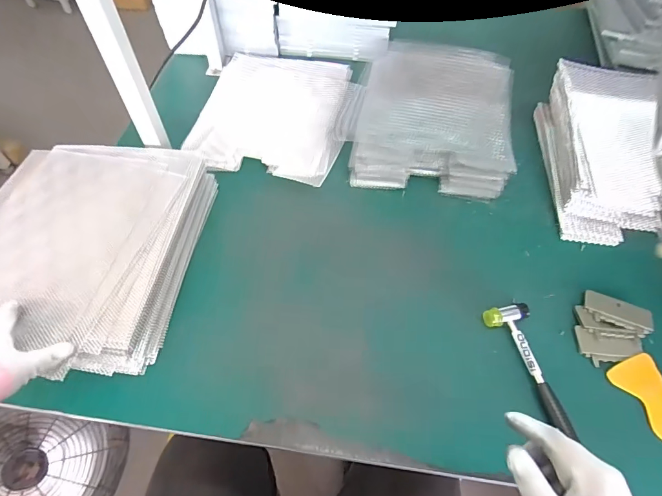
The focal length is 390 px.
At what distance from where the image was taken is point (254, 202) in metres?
0.695

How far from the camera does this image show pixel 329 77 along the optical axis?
85.0 centimetres

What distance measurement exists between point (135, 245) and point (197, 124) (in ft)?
1.022

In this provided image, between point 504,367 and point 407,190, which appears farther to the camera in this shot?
point 407,190

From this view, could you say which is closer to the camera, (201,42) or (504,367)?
(504,367)

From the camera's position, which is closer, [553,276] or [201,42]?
[553,276]

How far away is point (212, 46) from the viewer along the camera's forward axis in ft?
2.811

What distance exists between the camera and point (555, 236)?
0.652 m

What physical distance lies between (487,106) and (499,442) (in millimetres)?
563

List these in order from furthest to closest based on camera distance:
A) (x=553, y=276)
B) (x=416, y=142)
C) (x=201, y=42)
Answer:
(x=201, y=42), (x=416, y=142), (x=553, y=276)

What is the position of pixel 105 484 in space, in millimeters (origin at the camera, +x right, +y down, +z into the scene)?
(-543, 568, 943)

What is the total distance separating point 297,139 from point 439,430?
0.563m

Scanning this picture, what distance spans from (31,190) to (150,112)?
0.215 meters

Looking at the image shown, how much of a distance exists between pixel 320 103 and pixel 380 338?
48.2 cm

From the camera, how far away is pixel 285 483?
112.6cm

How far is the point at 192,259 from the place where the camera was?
61.4 centimetres

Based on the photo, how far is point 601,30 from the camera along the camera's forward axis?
0.867m

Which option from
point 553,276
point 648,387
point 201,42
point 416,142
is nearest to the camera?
point 648,387

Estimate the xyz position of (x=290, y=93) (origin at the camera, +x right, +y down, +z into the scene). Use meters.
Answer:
(-0.084, -0.322, 0.822)

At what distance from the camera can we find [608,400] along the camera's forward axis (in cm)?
51.8

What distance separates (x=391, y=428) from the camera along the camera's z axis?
61.9cm

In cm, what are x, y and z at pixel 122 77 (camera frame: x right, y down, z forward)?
(-30.1, -24.5, 56.5)

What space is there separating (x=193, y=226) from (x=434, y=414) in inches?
18.73
